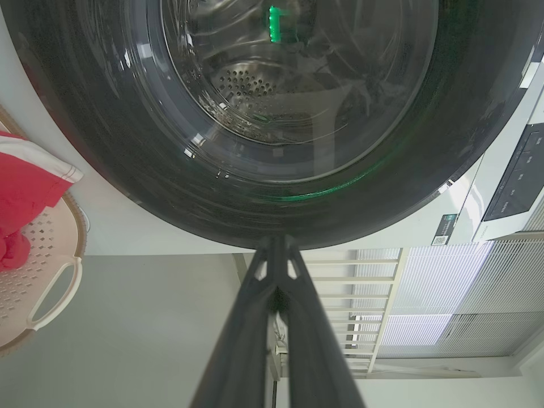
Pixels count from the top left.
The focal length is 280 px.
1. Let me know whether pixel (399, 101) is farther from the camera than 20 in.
nope
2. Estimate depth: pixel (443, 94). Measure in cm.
Relative to the camera, pixel (443, 94) sits at a depth of 27.5 cm.
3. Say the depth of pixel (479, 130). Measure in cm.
From the viewpoint of this photo, pixel (479, 130) is 26.6 cm away.
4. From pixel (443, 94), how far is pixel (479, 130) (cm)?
The 3D distance between pixel (443, 94) and pixel (479, 130) comes to 5.1 cm.
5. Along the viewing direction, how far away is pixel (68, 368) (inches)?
The range from the camera to pixel (68, 368) is 22.1 in.
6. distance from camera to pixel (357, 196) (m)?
The distance between the lens and pixel (357, 196) is 0.349 m.
